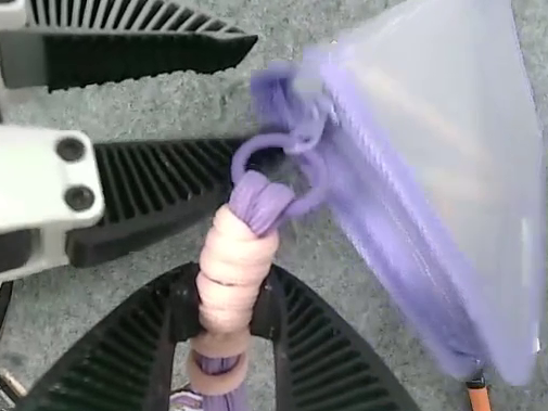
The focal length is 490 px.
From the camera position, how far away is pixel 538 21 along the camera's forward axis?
1.034 feet

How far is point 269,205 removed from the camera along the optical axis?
0.10 metres

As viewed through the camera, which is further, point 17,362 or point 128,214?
point 17,362

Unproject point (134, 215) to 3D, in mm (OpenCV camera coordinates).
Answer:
(-31, 2, 107)

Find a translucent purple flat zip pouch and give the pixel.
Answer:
(434, 145)

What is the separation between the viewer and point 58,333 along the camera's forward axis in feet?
0.93

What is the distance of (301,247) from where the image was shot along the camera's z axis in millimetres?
291

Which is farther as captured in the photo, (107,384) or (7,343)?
(7,343)

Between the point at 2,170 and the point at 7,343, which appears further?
the point at 7,343

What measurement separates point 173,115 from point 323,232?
11.6 cm

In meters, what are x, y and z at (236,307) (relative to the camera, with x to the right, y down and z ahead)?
(-0.009, 0.023, 0.110)

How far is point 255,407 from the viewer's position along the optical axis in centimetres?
28.4

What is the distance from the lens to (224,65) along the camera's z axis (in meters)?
0.14

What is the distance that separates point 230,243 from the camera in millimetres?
107

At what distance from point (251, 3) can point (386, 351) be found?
8.94 inches

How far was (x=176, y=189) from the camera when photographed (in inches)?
4.66

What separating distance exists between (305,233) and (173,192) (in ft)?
0.60

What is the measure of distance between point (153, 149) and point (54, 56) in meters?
0.03
